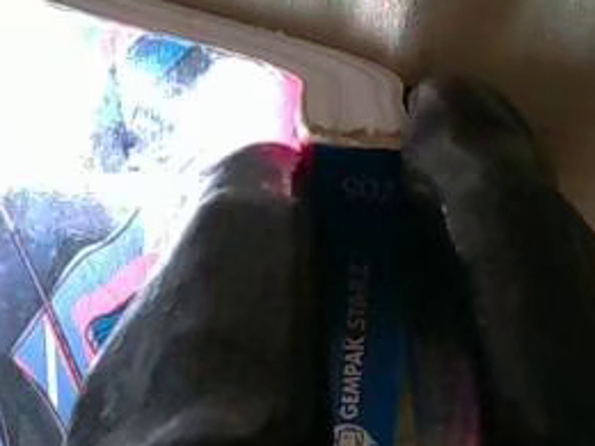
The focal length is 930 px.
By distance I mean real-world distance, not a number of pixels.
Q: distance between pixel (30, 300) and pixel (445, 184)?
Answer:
83 mm.
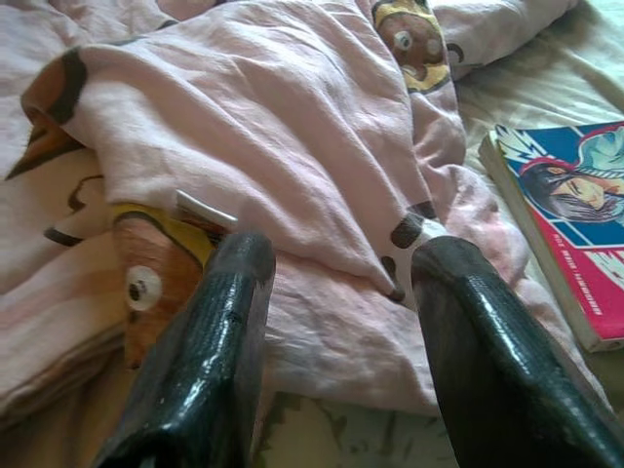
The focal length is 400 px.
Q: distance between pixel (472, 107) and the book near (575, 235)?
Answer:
143 mm.
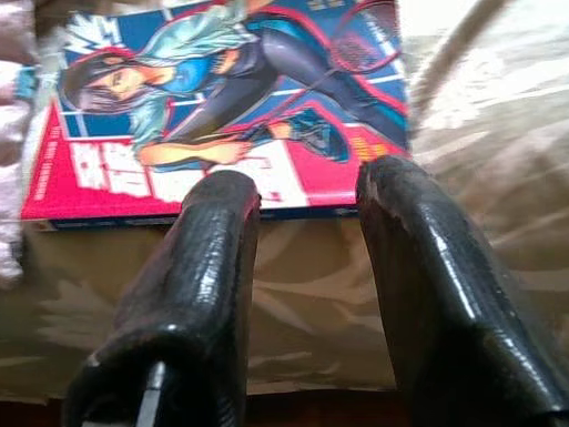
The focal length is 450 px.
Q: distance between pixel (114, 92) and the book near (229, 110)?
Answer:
76 mm.
